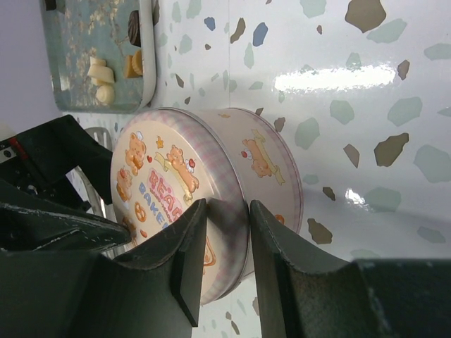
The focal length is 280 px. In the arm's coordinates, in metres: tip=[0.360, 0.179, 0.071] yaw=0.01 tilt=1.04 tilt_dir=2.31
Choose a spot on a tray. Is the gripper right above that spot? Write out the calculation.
Tray: pixel (84, 49)
Going straight down, the gripper lands at: (228, 206)
Gap right in the picture ≈ -0.396 m
Gap up in the picture ≈ 0.159 m
Picture right, in the arm's axes = (cos(yaw), sin(yaw)) = (cos(0.01), sin(0.01)) = (1.000, 0.010)
Picture up, in the arm's axes = (-sin(yaw), cos(yaw)) = (-0.010, 1.000)
Move = gap right * picture right + gap up * picture up = -0.396 * (1.000, 0.010) + 0.159 * (-0.010, 1.000) = (-0.398, 0.155) m
New position = tip + move = (0.360, 0.179) + (-0.398, 0.155) = (-0.038, 0.334) m
Length of the move = sqrt((-0.398)^2 + 0.155^2) = 0.427 m
Lined up (within 0.02 m)? 0.427 >= 0.02, so no
